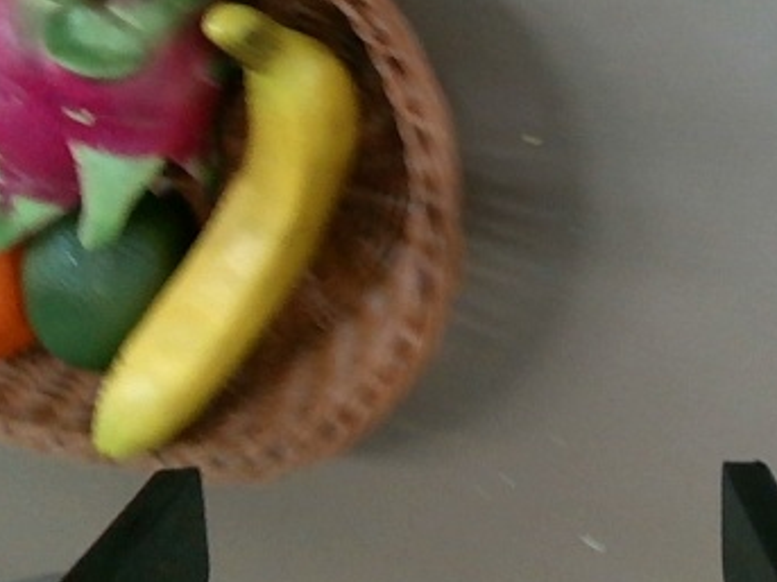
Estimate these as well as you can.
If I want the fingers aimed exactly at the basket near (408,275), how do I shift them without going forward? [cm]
left 2.8cm; up 0.2cm
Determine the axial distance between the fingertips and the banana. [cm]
approx. 16.9cm
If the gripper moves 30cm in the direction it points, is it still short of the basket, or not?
no
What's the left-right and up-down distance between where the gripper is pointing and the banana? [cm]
left 9.5cm; up 0.6cm
